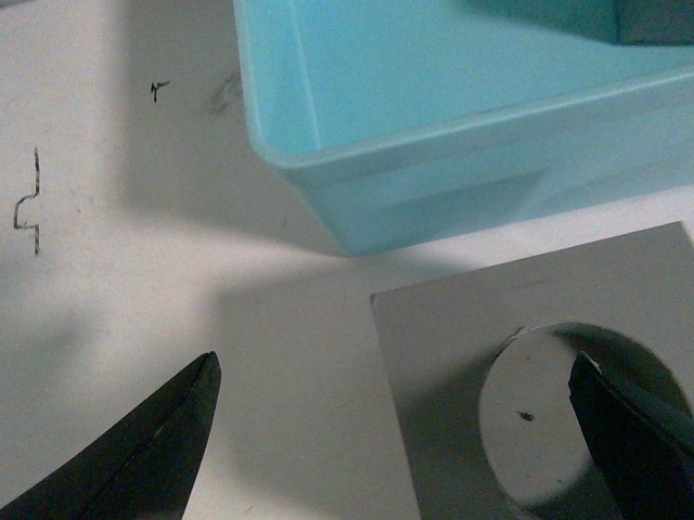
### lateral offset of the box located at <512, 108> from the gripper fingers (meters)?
Measured left/right from the fingertips, the box located at <512, 108> sits 0.032 meters to the right.

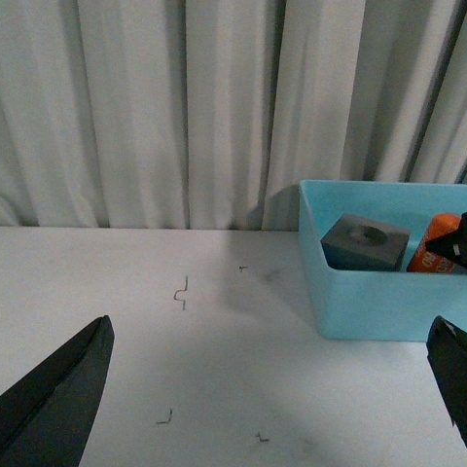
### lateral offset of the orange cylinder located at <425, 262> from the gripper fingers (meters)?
Measured left/right from the fingertips, the orange cylinder located at <425, 262> sits 0.226 meters to the right.

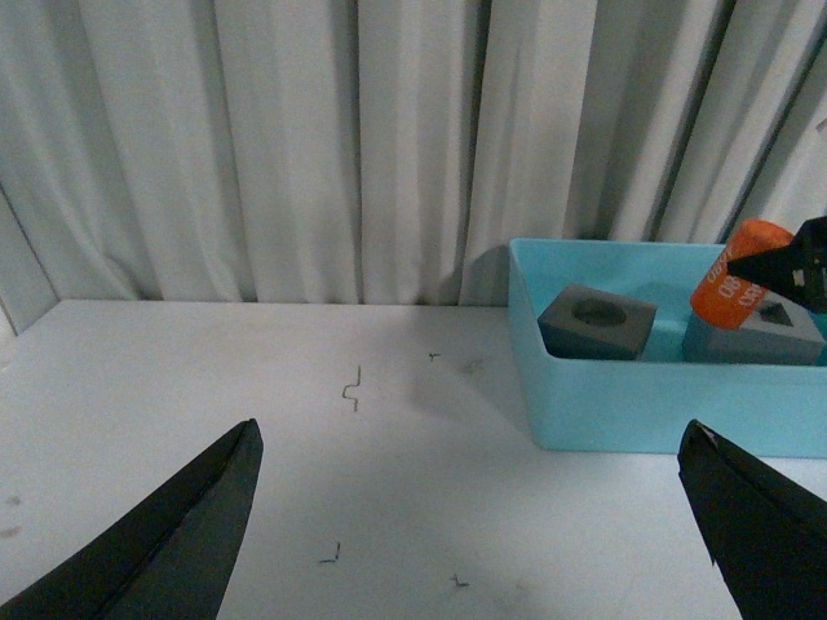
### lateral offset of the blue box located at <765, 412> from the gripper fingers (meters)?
Measured left/right from the fingertips, the blue box located at <765, 412> sits 0.273 meters to the right.

